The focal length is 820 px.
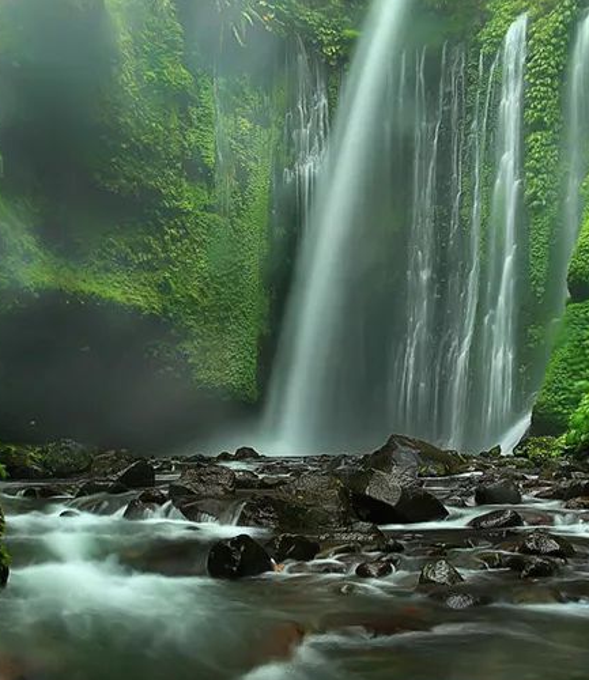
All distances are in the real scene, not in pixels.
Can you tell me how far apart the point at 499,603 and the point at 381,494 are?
2703 mm

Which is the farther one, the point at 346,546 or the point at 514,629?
the point at 346,546

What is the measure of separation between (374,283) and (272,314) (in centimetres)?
224

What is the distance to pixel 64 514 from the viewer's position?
7578 mm

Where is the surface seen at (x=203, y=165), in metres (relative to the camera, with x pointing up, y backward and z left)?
(3.45, -16.08, 1.80)

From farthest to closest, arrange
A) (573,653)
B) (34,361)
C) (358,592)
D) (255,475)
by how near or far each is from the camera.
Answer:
(34,361)
(255,475)
(358,592)
(573,653)

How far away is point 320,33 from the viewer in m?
18.8

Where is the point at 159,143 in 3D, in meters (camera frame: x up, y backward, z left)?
(3.68, -15.23, 2.52)

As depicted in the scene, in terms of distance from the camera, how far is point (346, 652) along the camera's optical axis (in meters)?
3.97

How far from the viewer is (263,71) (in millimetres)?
17709

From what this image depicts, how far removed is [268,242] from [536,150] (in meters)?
5.66

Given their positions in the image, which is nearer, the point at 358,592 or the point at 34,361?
the point at 358,592

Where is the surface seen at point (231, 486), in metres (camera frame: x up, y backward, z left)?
(-1.53, -8.70, 0.66)

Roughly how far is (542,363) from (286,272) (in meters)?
6.02

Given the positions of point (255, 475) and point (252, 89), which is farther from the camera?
point (252, 89)

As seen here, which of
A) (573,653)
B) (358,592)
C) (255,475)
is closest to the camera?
(573,653)

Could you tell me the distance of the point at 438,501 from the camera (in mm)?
7706

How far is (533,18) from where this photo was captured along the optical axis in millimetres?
15780

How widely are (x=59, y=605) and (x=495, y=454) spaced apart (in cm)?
852

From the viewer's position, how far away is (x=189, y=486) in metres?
8.20

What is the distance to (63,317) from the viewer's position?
13606 millimetres

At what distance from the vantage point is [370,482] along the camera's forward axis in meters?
7.58

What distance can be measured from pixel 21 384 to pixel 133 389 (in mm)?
2152
